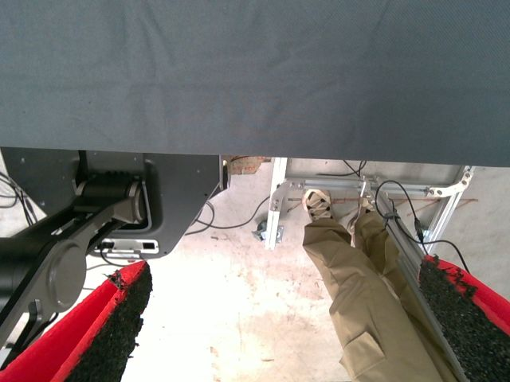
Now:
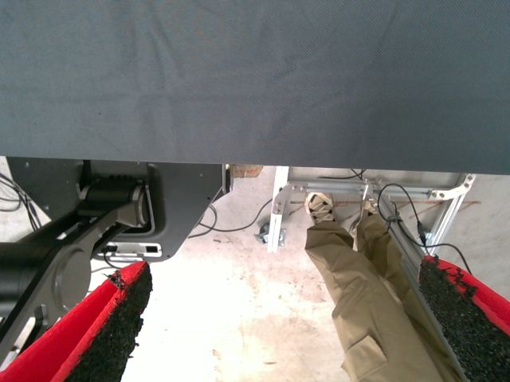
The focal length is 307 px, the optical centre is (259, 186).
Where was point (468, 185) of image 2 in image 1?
[466, 183]
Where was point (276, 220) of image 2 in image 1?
[274, 217]
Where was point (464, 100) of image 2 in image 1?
[460, 90]
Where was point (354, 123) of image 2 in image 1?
[348, 113]
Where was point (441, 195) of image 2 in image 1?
[439, 192]
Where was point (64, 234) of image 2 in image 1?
[60, 230]
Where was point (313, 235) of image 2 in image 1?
[311, 232]
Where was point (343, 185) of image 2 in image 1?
[341, 182]
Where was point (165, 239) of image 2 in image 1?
[162, 235]
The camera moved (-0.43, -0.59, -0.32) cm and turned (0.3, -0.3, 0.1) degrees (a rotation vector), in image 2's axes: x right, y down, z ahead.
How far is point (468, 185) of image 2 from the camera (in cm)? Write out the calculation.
Match in image 1: (466, 183)
Lens distortion: small
With the camera's turn undone = (466, 183) rotated by (-0.3, 0.3, -0.1) degrees = (468, 184)
Disparity in y = 184 − 185 = -1 px, too small to triangulate
Estimated depth ≈ 120.1 cm
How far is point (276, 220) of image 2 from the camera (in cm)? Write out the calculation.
Match in image 1: (274, 217)
Lens distortion: small
With the camera's turn undone = (274, 217) rotated by (-0.3, 0.3, -0.1) degrees = (276, 219)
Disparity in y = 219 − 220 = -1 px, too small to triangulate
Estimated depth ≈ 127.2 cm
